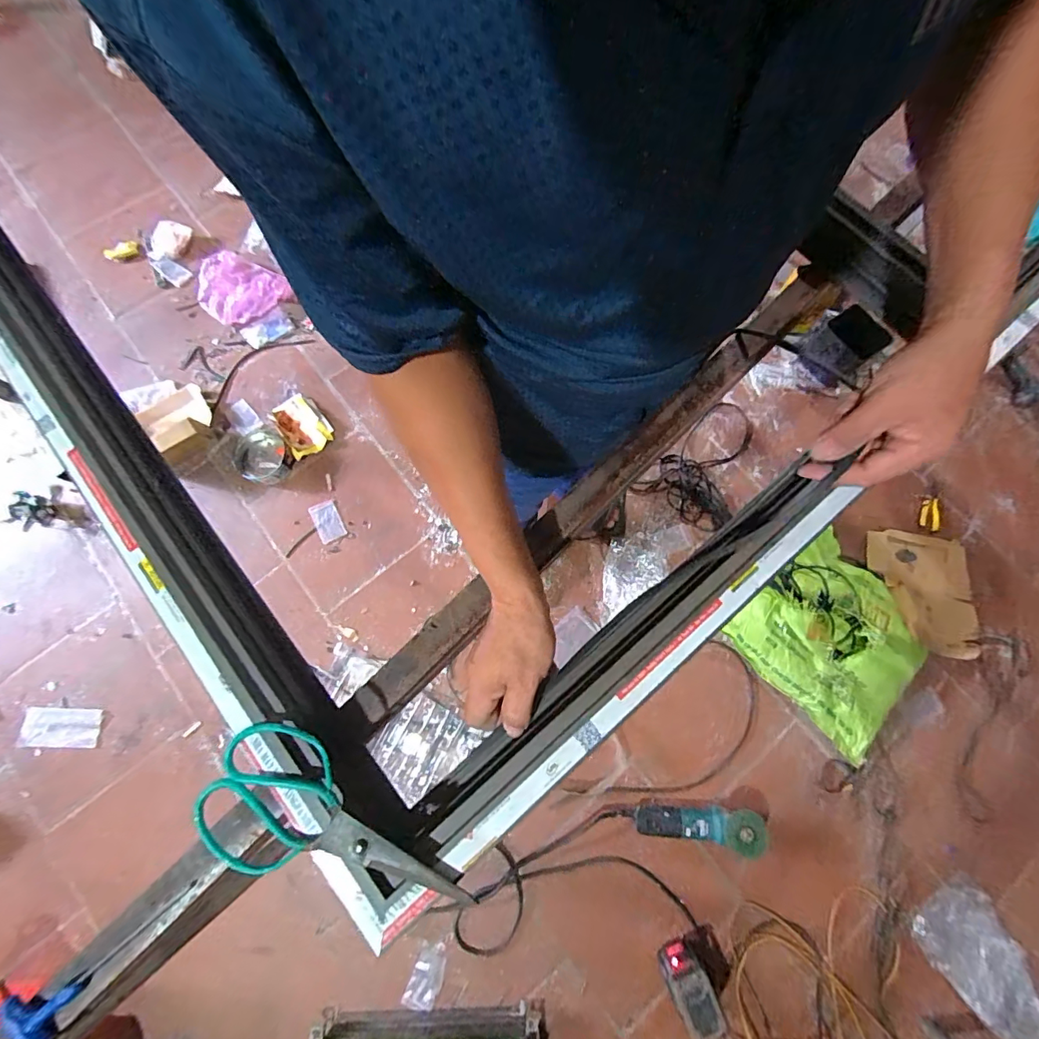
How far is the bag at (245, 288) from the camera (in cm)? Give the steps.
Opposite edges: (196, 294), (294, 294)
Physical size across the line of sight ~ 32.6 cm
Apparent size = 294 - 196 = 98 px
Focal length ~ 460 px
Depth = focal length * physical size / apparent size = 460 * 32.6 / 98 = 153.0 cm
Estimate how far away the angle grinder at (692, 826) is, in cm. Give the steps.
Opposite edges: (635, 809), (767, 838)
Physical size across the line of sight ~ 32.6 cm
Apparent size = sqrt((767 - 635)**2 + (838 - 809)**2) = 135 px
Depth = focal length * physical size / apparent size = 460 * 32.6 / 135 = 111.1 cm
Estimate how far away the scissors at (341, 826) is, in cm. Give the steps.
Opposite edges: (284, 721), (465, 905)
Physical size across the line of sight ~ 19.2 cm
Apparent size = sqrt((465 - 284)**2 + (905 - 721)**2) = 258 px
Depth = focal length * physical size / apparent size = 460 * 19.2 / 258 = 34.2 cm
